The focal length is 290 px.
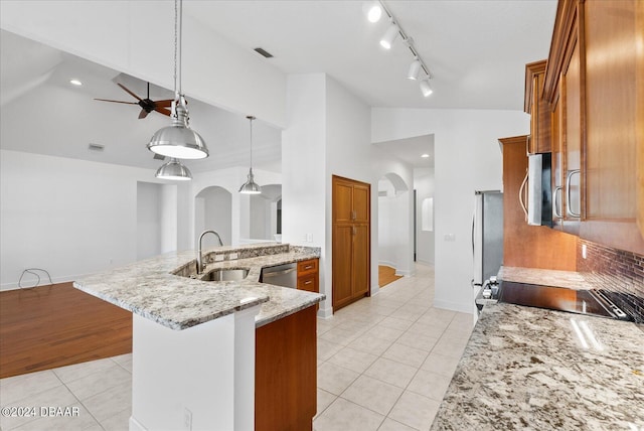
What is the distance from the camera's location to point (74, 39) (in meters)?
2.18

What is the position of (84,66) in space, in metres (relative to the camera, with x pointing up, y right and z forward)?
(2.26, -3.63, 4.41)

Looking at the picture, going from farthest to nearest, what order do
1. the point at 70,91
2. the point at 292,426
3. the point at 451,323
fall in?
the point at 70,91, the point at 451,323, the point at 292,426

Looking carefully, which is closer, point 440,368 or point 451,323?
point 440,368

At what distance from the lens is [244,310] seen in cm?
123

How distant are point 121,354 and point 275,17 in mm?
3745

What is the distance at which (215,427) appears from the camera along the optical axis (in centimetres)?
129

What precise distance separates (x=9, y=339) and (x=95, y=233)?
4033 millimetres

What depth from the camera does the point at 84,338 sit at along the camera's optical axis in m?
3.38

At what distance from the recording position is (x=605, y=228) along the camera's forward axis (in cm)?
63

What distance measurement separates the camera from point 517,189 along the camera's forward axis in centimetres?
270

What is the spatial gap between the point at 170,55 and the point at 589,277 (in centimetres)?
392

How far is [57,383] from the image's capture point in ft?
8.09

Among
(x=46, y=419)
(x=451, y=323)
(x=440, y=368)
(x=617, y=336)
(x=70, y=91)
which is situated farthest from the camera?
(x=70, y=91)

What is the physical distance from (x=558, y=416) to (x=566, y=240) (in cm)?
242

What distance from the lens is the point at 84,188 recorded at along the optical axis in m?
6.62

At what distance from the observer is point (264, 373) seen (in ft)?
4.75

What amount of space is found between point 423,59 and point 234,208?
5.85 metres

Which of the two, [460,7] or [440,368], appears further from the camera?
[440,368]

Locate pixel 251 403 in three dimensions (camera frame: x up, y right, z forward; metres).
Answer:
(-0.84, -0.32, 1.29)

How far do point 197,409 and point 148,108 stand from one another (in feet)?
14.8

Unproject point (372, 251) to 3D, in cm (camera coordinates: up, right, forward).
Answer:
(-65, 93, 530)

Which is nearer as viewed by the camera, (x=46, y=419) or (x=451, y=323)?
(x=46, y=419)
